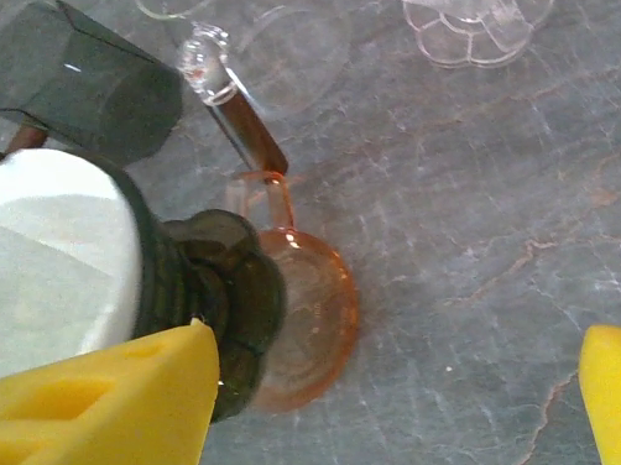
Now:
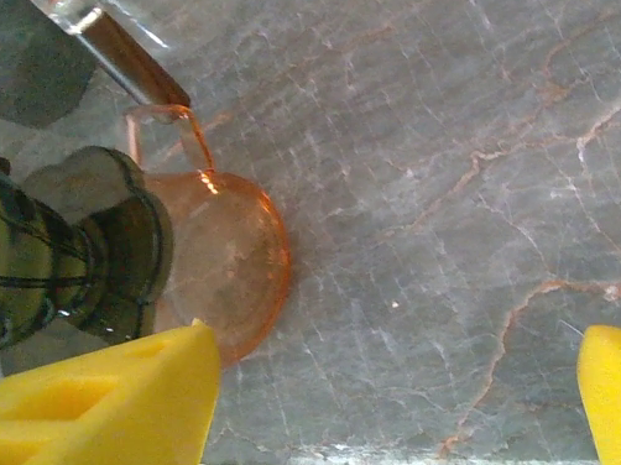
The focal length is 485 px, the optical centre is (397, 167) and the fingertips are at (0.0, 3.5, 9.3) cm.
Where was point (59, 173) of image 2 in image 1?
[186, 228]
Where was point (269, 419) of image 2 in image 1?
[322, 463]
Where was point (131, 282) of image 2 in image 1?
[247, 331]
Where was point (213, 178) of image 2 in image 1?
[295, 237]
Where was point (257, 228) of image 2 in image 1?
[326, 285]
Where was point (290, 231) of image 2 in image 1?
[354, 291]
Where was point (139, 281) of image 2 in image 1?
[254, 331]
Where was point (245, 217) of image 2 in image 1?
[316, 274]
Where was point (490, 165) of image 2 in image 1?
[543, 253]
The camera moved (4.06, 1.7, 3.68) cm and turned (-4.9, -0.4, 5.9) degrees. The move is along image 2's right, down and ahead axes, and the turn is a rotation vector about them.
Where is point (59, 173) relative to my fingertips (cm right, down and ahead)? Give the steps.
Same point in image 1: (186, 228)
Lens distortion: small
Corrected for the turn = (186, 228) rotated by (4.9, 0.4, -5.9) degrees = (197, 207)
Shift in x = 197 − 59 = 138 px
Pixels from centre = 197 − 397 = -200 px
Depth = (focal length × move right − pixels from centre × move ahead) ÷ shift = (485 × 4.06 − (-200) × 3.68) ÷ 138 = (1969.1 − (-736)) ÷ 138 = 2705.1 ÷ 138 = 19.6 cm
Right of the camera = (x − centre x) × depth ÷ focal length = (59 − 397) × 19.6 ÷ 485 = -13.7 cm
Down from the camera = (y − centre y) × depth ÷ focal length = (173 − 167) × 19.6 ÷ 485 = 0.2 cm
From the fingertips = (right, down, depth) − fingertips = (-13.7, 0.2, 19.6) − (0.0, 3.5, 9.3) = (-13.7, -3.3, 10.3) cm
Would the fingertips close on that exact spot? no
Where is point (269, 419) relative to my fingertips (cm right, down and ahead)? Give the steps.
Same point in image 1: (322, 463)
Lens distortion: small
Corrected for the turn = (322, 463) rotated by (4.9, 0.4, -5.9) degrees = (356, 414)
Shift in x = 356 − 269 = 87 px
Pixels from centre = 356 − 397 = -41 px
Depth = (focal length × move right − pixels from centre × move ahead) ÷ shift = (485 × 4.06 − (-41) × 3.68) ÷ 87 = (1969.1 − (-150.88)) ÷ 87 = 2119.98 ÷ 87 = 24.4 cm
Right of the camera = (x − centre x) × depth ÷ focal length = (269 − 397) × 24.4 ÷ 485 = -6.4 cm
Down from the camera = (y − centre y) × depth ÷ focal length = (419 − 167) × 24.4 ÷ 485 = 12.7 cm
From the fingertips = (right, down, depth) − fingertips = (-6.4, 12.7, 24.4) − (0.0, 3.5, 9.3) = (-6.4, 9.2, 15.1) cm
Would the fingertips close on that exact spot? no
